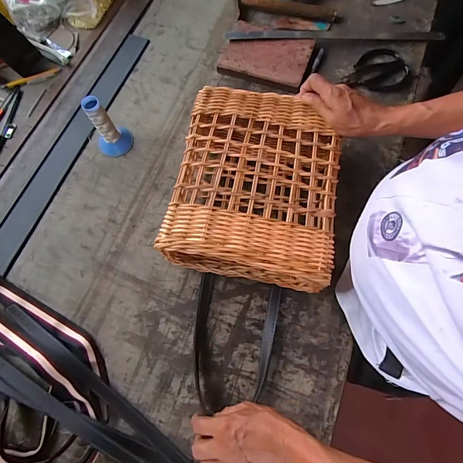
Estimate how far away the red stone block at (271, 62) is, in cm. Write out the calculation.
Edges: (216, 64), (310, 63)
Physical span ≈ 20.4 cm
Span in pixels = √((310 - 216)² + (64 - 63)²) = 94 px
Focal length ≈ 320 px
Depth = focal length · physical span / span in pixels = 320 · 20.4 / 94 = 69.4 cm
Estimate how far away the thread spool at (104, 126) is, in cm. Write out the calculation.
Edges: (81, 101), (129, 151)
Physical span ≈ 12.8 cm
Span in pixels = √((129 - 81)² + (151 - 101)²) = 69 px
Depth = focal length · physical span / span in pixels = 320 · 12.8 / 69 = 59.4 cm
